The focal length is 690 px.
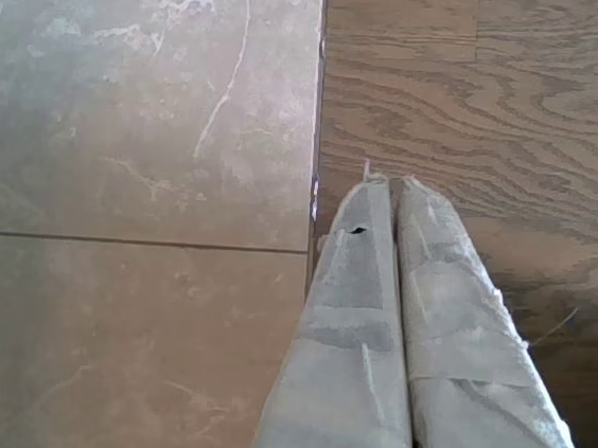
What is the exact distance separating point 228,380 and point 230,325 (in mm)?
49

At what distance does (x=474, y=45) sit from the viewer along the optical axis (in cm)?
58.1

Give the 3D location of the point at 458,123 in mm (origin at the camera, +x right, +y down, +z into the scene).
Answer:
(139, -87, 585)

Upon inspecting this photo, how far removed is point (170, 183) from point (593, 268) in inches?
14.84

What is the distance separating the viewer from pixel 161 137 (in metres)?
0.601

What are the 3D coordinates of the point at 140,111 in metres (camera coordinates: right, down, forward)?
(-0.138, -0.098, 0.602)

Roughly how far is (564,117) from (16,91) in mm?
479

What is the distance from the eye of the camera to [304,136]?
0.594 meters

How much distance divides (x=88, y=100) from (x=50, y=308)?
0.617 ft

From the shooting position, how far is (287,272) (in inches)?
23.52

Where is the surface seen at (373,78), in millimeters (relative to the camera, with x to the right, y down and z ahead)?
(66, -126, 589)

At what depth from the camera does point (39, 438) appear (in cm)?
61.8

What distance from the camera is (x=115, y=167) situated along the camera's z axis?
0.604m

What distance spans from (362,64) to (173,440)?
37.1 cm

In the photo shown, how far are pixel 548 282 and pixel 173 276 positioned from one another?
0.329 meters

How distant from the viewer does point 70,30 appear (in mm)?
605

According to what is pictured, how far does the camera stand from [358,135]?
59.2 cm

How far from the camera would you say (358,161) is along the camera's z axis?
1.948ft
